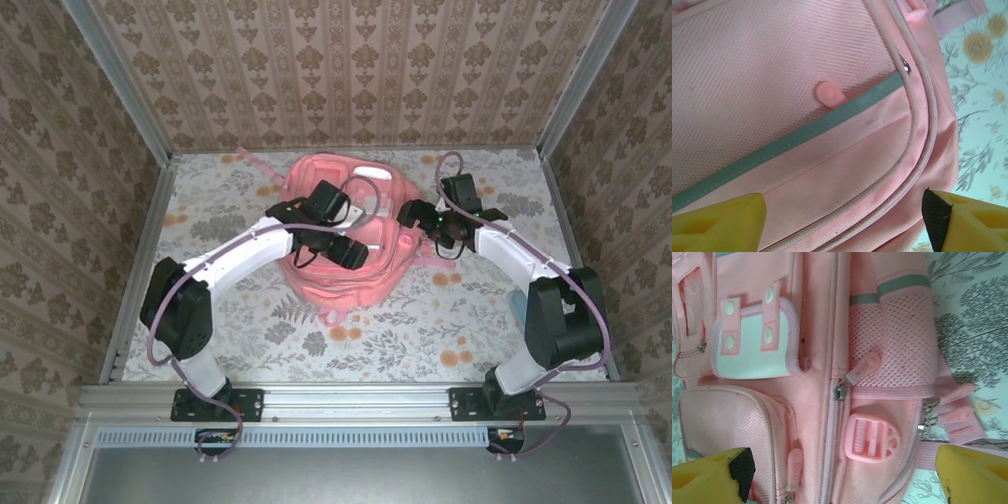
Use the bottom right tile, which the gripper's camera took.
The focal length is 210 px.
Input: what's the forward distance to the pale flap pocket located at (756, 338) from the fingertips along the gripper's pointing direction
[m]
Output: 0.107 m in the pointing direction.
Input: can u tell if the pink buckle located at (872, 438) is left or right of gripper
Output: Confirmed: right.
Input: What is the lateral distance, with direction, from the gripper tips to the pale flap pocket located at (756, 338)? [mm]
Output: It's 75 mm left.
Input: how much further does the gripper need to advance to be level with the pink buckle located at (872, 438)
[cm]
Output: About 4.9 cm.
